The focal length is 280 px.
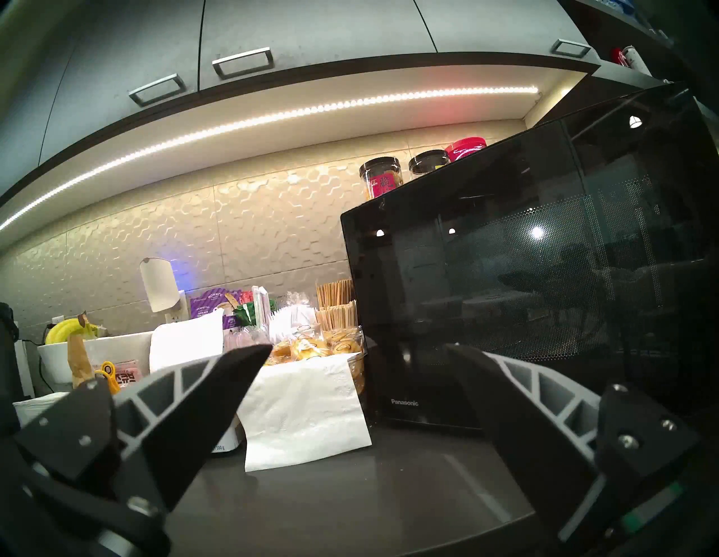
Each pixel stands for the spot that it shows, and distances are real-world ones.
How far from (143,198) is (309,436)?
2.885 feet

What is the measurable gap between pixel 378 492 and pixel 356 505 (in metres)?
0.03

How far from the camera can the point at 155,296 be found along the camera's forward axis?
68.2 cm

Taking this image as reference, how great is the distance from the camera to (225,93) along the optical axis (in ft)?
1.52

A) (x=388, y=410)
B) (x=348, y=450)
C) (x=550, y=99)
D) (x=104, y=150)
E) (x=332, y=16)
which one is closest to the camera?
(x=348, y=450)

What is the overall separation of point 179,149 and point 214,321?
17.73 inches

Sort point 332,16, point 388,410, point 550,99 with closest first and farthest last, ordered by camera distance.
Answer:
point 388,410, point 332,16, point 550,99

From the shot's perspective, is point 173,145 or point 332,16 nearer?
point 332,16

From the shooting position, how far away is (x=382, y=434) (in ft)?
1.13

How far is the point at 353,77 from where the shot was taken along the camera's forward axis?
0.50 m

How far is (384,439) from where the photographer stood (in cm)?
33.1

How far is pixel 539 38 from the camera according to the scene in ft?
1.55

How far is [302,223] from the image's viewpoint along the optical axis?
0.78 metres

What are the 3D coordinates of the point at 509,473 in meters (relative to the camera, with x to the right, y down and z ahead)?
(0.138, 0.179, 0.216)

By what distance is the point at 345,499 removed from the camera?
0.23m

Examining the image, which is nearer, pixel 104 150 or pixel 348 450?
pixel 348 450

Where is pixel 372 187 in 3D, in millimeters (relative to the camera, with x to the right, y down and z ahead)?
(35, -199, 603)

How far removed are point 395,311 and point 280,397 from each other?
18.6 cm

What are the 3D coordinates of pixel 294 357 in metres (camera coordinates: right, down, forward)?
(-0.096, 0.122, 0.410)

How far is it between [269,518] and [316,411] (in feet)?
0.43

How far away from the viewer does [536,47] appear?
469 mm

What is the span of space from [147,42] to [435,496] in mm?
917

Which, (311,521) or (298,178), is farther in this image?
(298,178)
